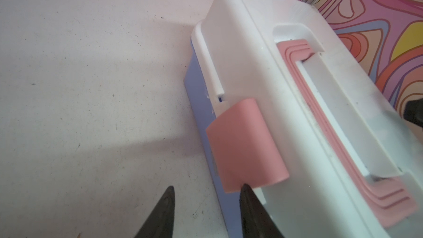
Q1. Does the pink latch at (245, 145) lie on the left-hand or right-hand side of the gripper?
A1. right

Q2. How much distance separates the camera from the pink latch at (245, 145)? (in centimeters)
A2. about 9.2 cm

